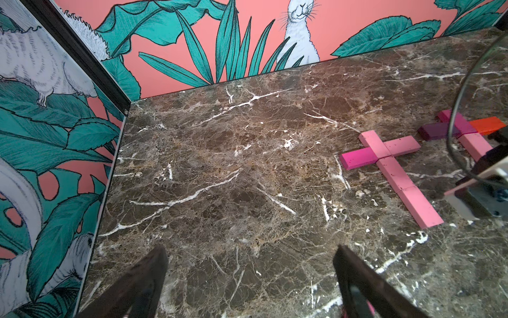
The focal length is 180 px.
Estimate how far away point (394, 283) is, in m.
0.256
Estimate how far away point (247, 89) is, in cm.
49.7
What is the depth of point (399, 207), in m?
0.307
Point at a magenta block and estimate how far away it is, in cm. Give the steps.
Pixel: (362, 157)
Opposite edges: (341, 162), (375, 154)
Span in pixels = sqrt((375 - 341)^2 + (162 - 154)^2) = 35 px
Physical span: about 6.6 cm
Distance from the camera = focal length * physical span / span in pixels = 180 * 6.6 / 35 = 33.9 cm
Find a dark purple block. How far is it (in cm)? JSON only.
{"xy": [432, 131], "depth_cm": 36.0}
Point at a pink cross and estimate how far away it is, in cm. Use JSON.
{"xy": [380, 153], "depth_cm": 34.6}
